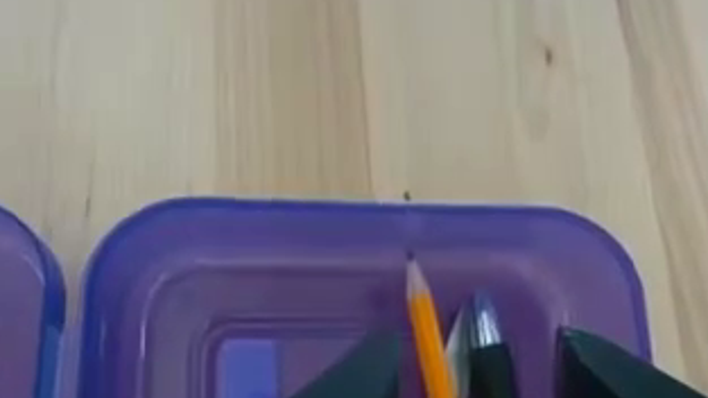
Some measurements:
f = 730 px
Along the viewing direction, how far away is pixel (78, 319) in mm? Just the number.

204

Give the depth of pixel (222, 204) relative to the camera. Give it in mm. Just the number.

209

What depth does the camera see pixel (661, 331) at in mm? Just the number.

226

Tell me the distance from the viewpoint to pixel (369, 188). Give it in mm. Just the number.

230

